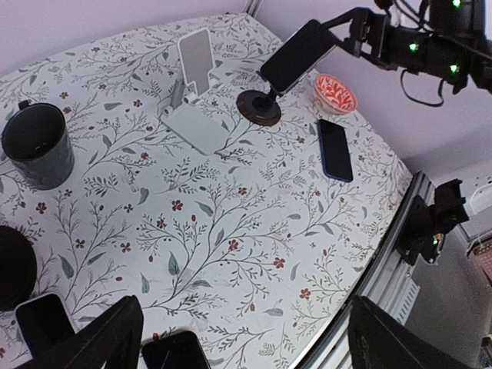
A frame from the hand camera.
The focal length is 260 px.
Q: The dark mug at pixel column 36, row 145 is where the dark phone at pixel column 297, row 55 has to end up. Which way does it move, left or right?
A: left
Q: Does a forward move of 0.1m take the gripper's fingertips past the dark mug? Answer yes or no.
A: no
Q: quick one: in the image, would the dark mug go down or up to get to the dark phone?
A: up
